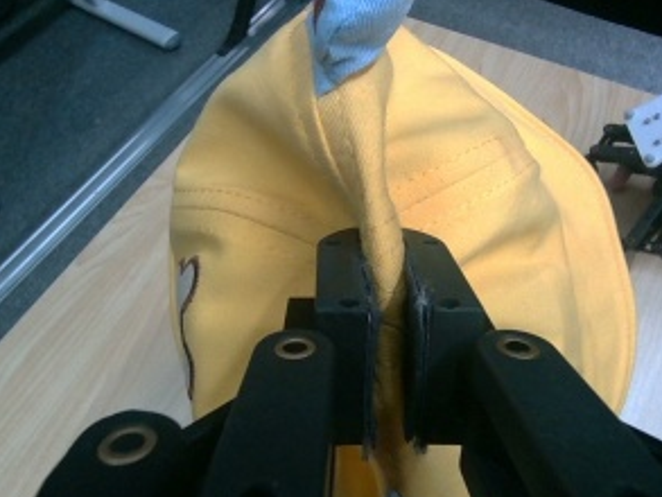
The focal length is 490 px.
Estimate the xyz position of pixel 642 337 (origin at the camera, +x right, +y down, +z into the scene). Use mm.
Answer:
(268, 77, 417)

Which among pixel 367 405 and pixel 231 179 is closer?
pixel 367 405

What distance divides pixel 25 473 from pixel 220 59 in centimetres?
137.6

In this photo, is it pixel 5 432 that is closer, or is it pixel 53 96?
pixel 5 432

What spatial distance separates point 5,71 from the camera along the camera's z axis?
1590 mm

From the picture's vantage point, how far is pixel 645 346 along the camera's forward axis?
0.41 metres

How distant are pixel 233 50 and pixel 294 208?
1574 millimetres

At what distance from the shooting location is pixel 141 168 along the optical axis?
1352mm

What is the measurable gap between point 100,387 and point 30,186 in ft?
3.76

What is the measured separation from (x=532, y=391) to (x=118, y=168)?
1453 millimetres

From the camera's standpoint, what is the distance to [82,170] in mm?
1363

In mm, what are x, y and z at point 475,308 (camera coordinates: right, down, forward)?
(23, 10, 79)

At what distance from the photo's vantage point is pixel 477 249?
129 millimetres

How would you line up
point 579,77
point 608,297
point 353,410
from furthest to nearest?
point 579,77, point 608,297, point 353,410

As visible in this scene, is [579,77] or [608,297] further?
[579,77]

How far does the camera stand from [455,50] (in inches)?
23.73

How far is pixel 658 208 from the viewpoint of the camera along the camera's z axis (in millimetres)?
400

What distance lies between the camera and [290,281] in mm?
132

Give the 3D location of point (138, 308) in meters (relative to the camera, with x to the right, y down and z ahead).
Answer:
(-0.184, 0.057, 0.469)

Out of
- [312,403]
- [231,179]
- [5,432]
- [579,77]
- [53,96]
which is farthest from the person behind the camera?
[53,96]

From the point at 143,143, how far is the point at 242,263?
139.0cm

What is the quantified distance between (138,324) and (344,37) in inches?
16.69

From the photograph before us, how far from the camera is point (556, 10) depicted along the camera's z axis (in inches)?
58.79
